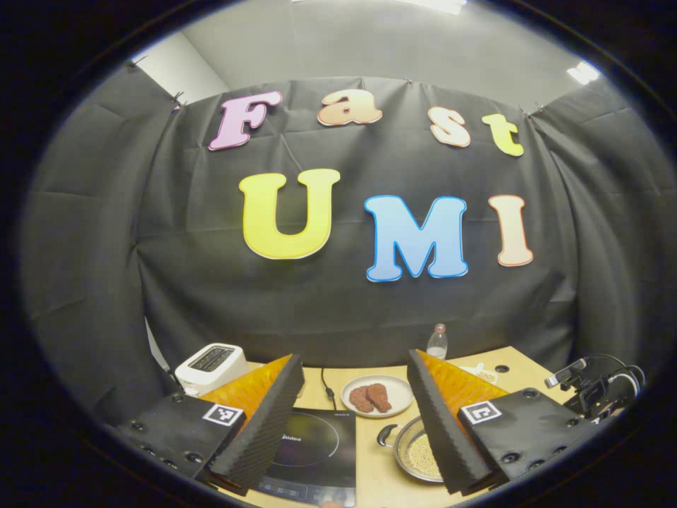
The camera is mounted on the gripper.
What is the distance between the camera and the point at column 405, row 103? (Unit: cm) Estimated at 70.6 cm.
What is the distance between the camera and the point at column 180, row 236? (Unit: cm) Estimated at 70.9 cm.
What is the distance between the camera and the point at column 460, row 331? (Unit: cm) Estimated at 69.1 cm.
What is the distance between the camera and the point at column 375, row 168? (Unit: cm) Estimated at 71.3 cm.
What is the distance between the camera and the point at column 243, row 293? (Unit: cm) Estimated at 72.1 cm.
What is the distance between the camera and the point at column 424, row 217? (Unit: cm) Estimated at 71.3 cm.
